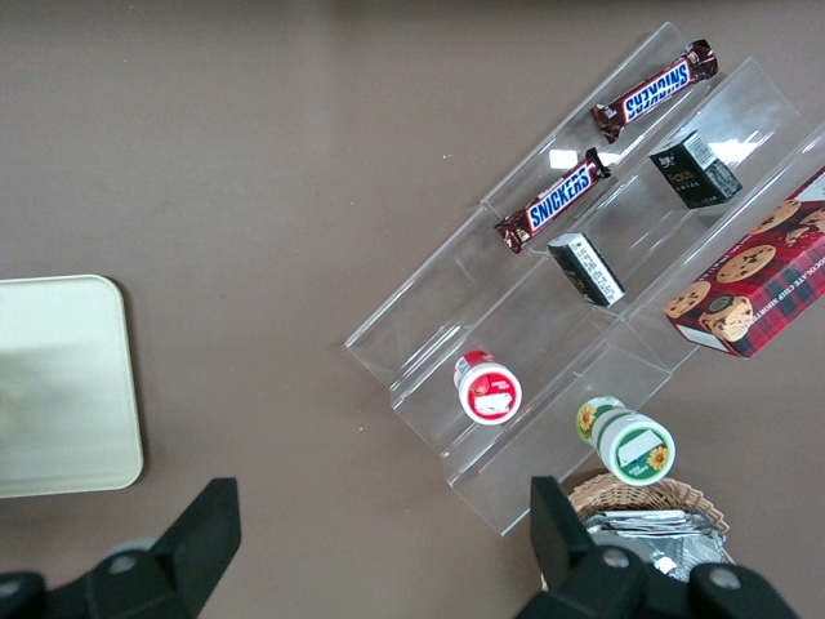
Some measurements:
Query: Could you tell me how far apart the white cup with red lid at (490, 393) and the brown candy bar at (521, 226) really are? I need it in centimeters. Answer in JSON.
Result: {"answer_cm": 19.2}
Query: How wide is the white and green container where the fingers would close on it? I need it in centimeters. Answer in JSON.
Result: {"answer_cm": 4.7}
